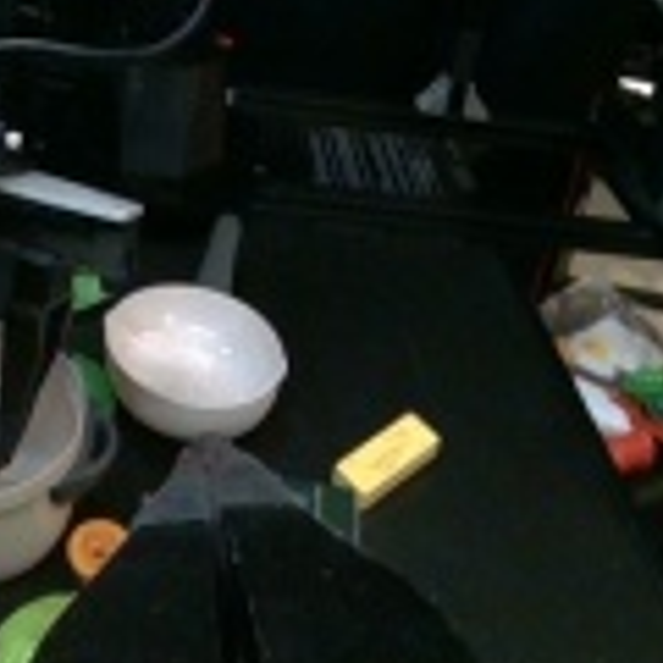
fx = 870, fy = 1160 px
Operator: From the camera, how far is the spot at [477, 157]?
Robot: Roughly 36.4 inches.
Operator: From the camera, how far is the spot at [185, 279]?
Robot: Roughly 25.1 inches.
Operator: From the camera, how far is the spot at [599, 477]?
Robot: Roughly 22.9 inches.
Operator: From the camera, how far is the spot at [411, 328]?
Robot: Roughly 25.6 inches.
Operator: From the camera, how far is the spot at [544, 400]?
Robot: Roughly 24.6 inches.
Operator: From the camera, how far is the spot at [417, 345]?
Robot: Roughly 25.1 inches.
Operator: In this picture, how far from the camera is the spot at [279, 312]?
Robot: Roughly 24.8 inches.
